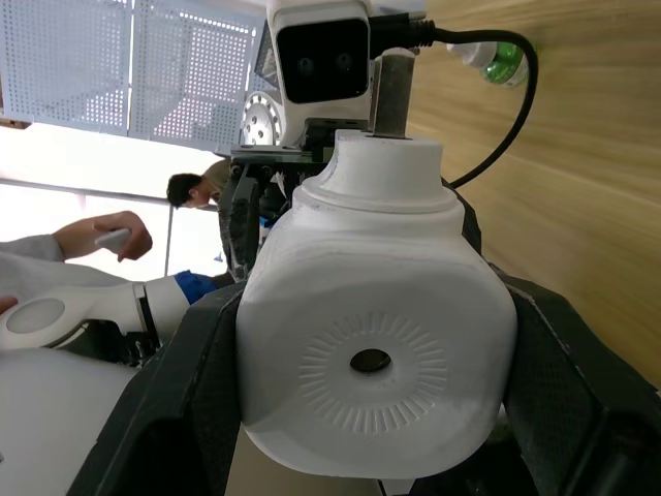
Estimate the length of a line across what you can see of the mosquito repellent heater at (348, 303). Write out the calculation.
Physical size ≈ 5.3 cm
Edge pixels: (243, 296), (514, 315)
Size in pixels = √((514 - 243)² + (315 - 296)²) = 272 px
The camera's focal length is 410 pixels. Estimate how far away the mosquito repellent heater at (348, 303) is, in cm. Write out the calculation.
Depth = focal length · physical size / size in pixels = 410 · 5.3 / 272 = 8.0 cm
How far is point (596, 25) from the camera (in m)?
0.286
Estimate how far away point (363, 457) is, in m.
0.088
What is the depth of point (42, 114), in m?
1.249
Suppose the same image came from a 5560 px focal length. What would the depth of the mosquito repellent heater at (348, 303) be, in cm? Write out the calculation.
Depth = focal length · physical size / size in pixels = 5560 · 5.3 / 272 = 108.3 cm
